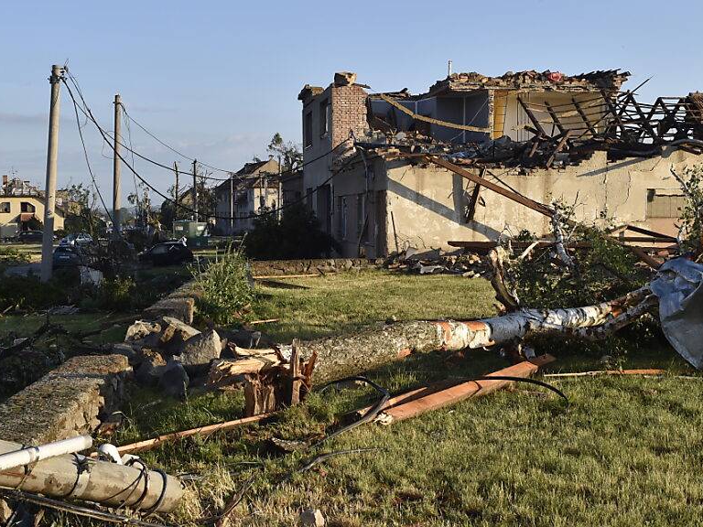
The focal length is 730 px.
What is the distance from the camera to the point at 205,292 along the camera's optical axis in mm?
11301

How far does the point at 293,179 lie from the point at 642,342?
2357 centimetres

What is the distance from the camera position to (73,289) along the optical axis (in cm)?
1532

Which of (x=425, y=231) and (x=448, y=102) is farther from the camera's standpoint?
(x=448, y=102)

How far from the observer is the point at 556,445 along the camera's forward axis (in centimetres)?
490

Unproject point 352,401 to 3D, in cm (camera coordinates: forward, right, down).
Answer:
(612, 1, 115)

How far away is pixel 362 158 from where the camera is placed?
19.7m

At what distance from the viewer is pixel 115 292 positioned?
13.6 metres

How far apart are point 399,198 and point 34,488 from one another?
15648 millimetres

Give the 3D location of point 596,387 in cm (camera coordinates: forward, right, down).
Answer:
(643, 213, 108)

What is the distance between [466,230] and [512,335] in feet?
39.9

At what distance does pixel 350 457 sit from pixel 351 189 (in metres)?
17.2

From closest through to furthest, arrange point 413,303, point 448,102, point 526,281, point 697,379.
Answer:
point 697,379
point 526,281
point 413,303
point 448,102

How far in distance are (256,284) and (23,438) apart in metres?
11.9

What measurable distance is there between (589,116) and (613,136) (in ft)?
16.7

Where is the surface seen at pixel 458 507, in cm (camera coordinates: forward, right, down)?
(399, 58, 132)

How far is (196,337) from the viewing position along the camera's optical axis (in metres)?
7.63

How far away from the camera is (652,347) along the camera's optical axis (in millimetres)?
8081

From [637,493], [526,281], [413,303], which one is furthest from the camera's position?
[413,303]

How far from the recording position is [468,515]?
12.8 ft

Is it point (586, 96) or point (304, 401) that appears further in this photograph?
point (586, 96)

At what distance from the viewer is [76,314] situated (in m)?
13.5

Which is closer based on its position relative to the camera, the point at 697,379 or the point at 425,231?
the point at 697,379
